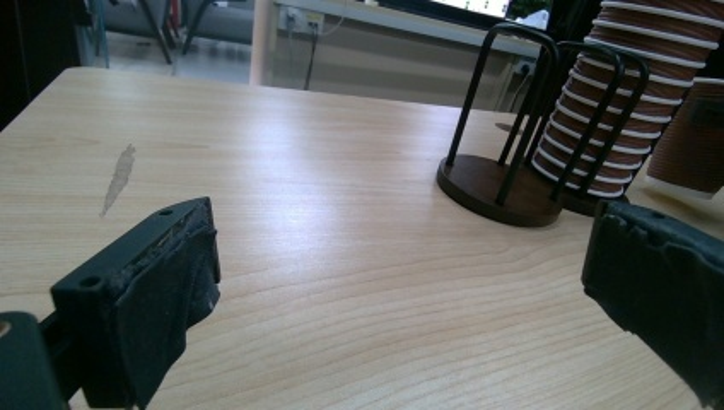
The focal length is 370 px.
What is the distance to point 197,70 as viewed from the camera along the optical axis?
2.76m

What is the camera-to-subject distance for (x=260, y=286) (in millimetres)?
175

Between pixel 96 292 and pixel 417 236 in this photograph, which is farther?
pixel 417 236

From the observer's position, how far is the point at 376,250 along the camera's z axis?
0.22 m

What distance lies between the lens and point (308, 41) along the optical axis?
57.08 inches

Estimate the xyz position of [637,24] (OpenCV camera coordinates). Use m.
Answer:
(0.205, -0.132, 0.270)

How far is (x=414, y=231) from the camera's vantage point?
0.809ft

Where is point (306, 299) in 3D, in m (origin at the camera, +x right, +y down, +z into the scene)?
(-0.025, 0.045, 0.173)

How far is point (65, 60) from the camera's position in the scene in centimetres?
106.0

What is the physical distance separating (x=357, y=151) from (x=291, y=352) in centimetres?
22.9

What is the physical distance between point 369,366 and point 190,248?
0.330 ft

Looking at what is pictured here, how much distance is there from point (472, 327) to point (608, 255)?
109 millimetres

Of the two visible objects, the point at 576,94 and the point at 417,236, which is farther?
the point at 576,94

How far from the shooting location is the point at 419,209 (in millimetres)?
275

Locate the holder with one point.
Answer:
(496, 183)

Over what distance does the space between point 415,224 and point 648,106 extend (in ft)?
0.68

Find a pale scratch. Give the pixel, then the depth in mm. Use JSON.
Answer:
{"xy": [118, 178], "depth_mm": 226}

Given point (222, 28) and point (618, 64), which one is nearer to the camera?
point (618, 64)

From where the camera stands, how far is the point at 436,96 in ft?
5.84
